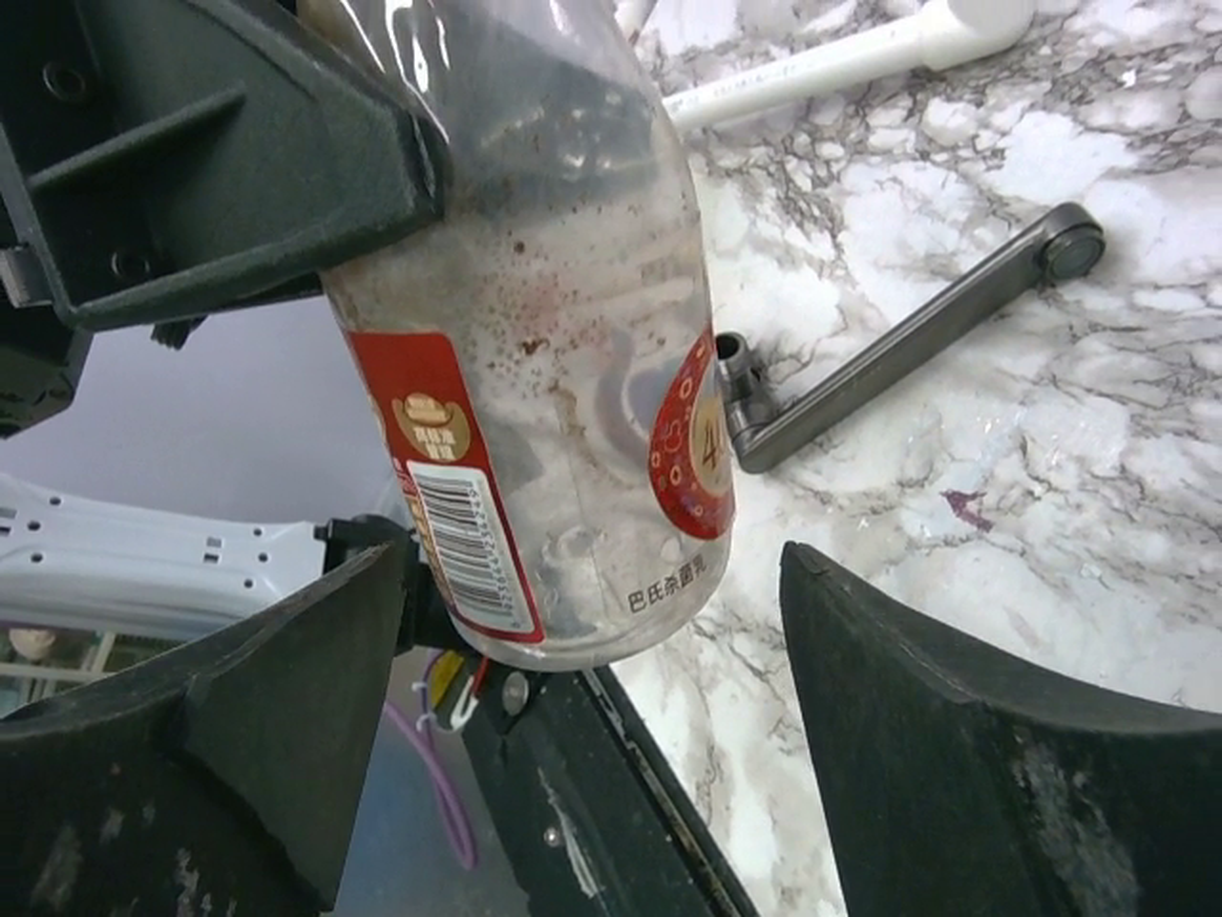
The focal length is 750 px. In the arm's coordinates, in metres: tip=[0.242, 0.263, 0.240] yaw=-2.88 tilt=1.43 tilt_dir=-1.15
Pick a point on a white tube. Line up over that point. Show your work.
White tube: pixel (841, 69)
Where the gripper would land: (1047, 697)
Error right in the picture ≈ -0.004 m
Error up in the picture ≈ 0.337 m
Picture right, in the arm's axes = (cos(yaw), sin(yaw)) = (cos(-2.88), sin(-2.88)) = (-0.966, -0.259)
Picture up, in the arm's axes = (-sin(yaw), cos(yaw)) = (0.259, -0.966)
Move = error right × picture right + error up × picture up = -0.004 × (-0.966, -0.259) + 0.337 × (0.259, -0.966) = (0.091, -0.325) m
Target = tip + move = (0.242, 0.263) + (0.091, -0.325) = (0.333, -0.062) m
Length of the move = √(0.091² + (-0.325)²) = 0.337 m
Already lined up (within 0.02 m)? 0.337 ≥ 0.02, so no
